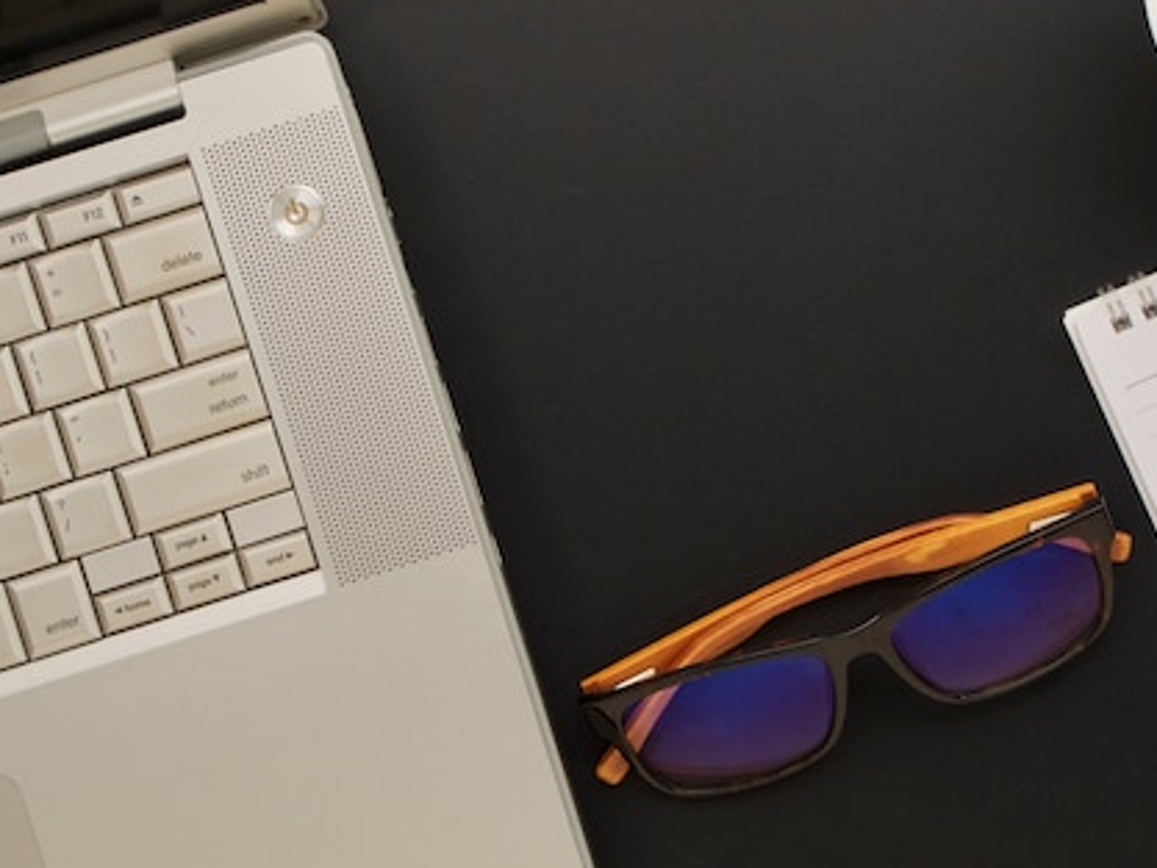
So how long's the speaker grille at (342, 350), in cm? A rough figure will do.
11 cm
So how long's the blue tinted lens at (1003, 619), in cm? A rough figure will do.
5 cm
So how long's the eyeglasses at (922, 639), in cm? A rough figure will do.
14 cm
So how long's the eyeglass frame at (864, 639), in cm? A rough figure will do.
14 cm
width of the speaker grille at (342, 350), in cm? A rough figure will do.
3 cm
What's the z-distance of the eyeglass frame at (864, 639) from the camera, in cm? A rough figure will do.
66 cm
